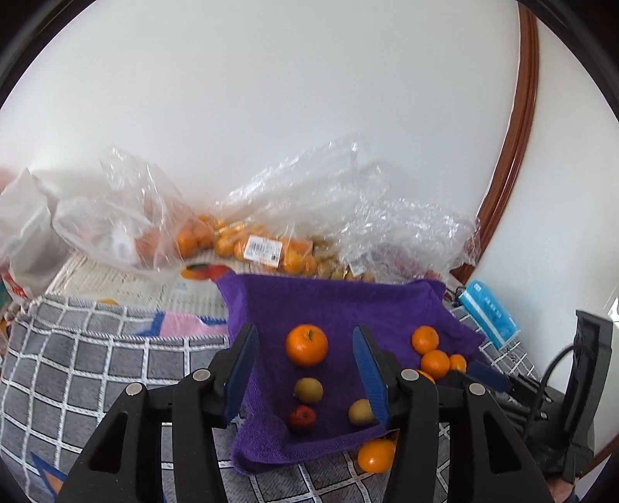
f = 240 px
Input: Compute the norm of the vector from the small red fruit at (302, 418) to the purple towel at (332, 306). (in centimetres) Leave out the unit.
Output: 17.5
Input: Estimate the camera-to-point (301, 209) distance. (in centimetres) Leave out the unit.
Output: 38.1
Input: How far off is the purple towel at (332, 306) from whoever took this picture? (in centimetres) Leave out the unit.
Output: 31.9
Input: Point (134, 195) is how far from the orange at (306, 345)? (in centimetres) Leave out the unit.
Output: 22.2
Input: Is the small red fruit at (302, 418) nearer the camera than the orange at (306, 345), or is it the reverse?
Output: small red fruit
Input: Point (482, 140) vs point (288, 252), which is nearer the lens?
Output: point (288, 252)
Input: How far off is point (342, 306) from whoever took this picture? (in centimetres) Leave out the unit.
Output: 32.6
